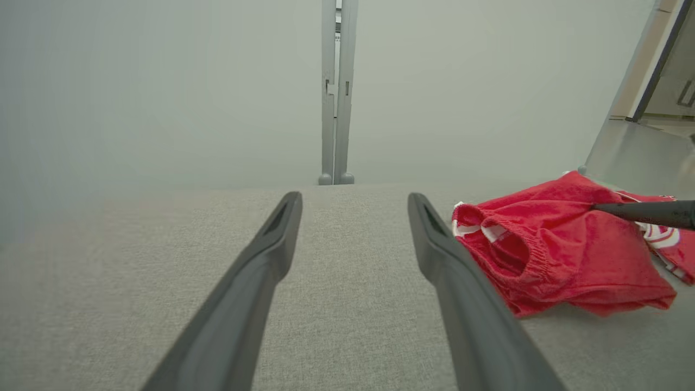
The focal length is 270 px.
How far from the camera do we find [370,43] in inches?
25.35

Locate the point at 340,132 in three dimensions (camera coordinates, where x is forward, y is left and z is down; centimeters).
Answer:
(73.5, 1.6, -15.1)

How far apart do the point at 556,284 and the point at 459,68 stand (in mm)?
658

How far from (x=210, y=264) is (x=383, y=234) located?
0.195 m

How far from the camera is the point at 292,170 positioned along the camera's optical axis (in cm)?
75.6

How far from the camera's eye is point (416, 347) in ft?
0.677

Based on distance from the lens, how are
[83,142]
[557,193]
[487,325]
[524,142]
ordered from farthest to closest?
[524,142], [83,142], [557,193], [487,325]

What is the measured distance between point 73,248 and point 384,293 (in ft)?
1.154

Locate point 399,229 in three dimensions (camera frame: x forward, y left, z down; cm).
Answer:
(33.8, -6.8, 5.5)

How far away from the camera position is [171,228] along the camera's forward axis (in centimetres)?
32.2

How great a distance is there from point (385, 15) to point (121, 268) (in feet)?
2.266

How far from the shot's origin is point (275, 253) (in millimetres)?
76

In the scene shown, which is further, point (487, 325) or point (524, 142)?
point (524, 142)

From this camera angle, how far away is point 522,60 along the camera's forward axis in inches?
29.02

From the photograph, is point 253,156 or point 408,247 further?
point 253,156

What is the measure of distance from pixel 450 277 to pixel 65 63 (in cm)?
83.2

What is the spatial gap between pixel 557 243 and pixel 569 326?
0.247ft

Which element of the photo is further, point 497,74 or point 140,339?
point 497,74

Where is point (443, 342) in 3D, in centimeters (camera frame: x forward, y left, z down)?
(21.1, -7.9, 12.6)

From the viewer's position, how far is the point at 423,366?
195 mm

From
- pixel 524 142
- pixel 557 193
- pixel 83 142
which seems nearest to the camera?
pixel 557 193

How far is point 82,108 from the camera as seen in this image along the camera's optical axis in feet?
1.885

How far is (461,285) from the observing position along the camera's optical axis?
0.070 meters
